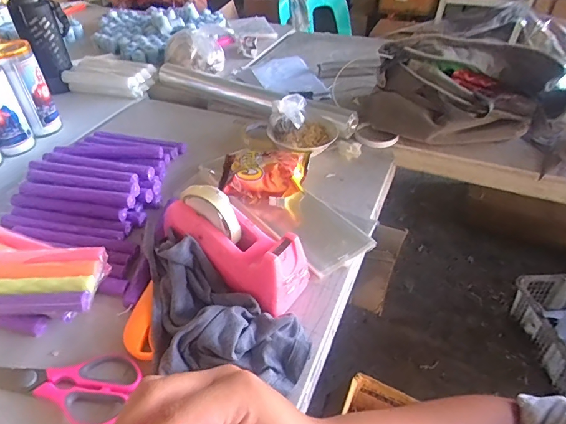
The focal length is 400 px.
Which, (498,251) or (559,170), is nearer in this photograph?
(559,170)

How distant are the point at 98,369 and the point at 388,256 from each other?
105.9cm

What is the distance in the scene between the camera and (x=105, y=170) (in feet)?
1.999

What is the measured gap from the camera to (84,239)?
54.0 centimetres

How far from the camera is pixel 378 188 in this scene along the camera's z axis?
0.680 metres

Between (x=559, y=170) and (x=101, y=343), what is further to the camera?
(x=559, y=170)

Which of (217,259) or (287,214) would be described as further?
(287,214)

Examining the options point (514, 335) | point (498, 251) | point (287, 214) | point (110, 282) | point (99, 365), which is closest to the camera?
point (99, 365)

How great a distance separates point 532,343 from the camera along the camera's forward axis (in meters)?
1.276

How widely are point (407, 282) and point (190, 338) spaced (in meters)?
1.135

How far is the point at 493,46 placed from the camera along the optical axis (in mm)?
776

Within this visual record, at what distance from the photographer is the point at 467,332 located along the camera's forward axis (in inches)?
51.59

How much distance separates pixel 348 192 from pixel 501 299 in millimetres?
1028

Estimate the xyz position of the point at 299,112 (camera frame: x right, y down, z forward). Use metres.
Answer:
(0.026, -0.166, 0.673)

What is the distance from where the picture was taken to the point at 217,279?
482 mm

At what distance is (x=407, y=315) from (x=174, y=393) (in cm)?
126.6

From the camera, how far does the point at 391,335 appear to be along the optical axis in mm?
1296

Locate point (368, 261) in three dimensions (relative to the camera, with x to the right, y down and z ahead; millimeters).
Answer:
(269, 159, 1317)

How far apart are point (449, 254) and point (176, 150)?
1.187 metres

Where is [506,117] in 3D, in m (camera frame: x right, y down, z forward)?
(0.387, -0.166, 0.745)

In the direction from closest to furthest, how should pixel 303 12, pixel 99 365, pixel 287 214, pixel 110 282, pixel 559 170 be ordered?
pixel 99 365
pixel 110 282
pixel 287 214
pixel 559 170
pixel 303 12

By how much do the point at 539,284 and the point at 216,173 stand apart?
1.115m

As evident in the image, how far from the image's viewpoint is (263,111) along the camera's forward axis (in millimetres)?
832
